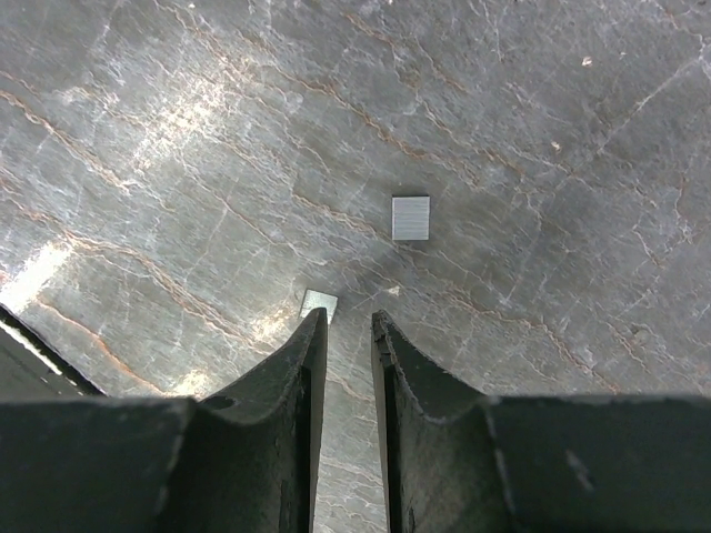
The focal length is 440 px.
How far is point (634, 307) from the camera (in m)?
0.162
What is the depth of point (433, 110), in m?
0.141
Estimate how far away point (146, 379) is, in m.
0.179
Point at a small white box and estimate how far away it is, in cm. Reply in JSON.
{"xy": [411, 210], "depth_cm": 14.7}
